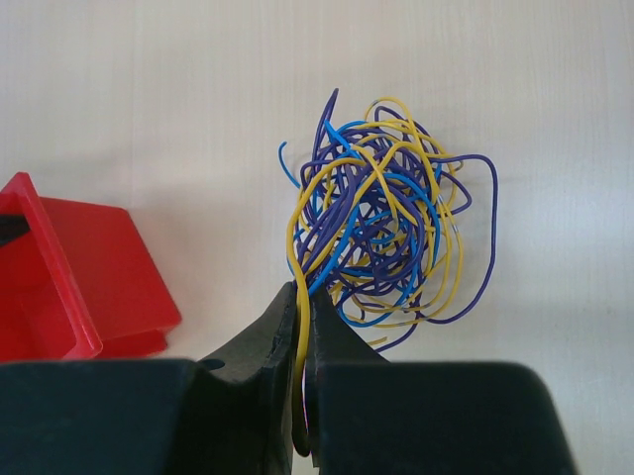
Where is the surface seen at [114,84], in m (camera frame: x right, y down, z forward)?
(-0.163, -0.124, 0.308)

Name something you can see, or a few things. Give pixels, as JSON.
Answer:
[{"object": "cables", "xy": [385, 237]}]

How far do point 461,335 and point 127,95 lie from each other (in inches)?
11.60

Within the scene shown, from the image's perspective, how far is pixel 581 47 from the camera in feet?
0.638

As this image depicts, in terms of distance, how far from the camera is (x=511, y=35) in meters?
0.206

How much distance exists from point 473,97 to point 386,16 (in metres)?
0.073

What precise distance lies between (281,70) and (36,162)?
0.242 meters

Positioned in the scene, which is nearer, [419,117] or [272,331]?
[272,331]

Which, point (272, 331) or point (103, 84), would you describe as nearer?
point (272, 331)

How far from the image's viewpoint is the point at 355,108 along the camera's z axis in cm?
23.6

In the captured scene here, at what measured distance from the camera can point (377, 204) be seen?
0.168m

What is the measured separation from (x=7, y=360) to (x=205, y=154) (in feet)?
0.735

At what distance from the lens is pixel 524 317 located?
199 mm

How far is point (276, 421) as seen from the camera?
0.061 m

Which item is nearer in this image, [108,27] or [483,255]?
[483,255]

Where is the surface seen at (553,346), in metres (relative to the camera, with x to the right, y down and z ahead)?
(0.118, 0.053, 0.194)

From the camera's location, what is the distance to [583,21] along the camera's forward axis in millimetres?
195

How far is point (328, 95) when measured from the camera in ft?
0.795
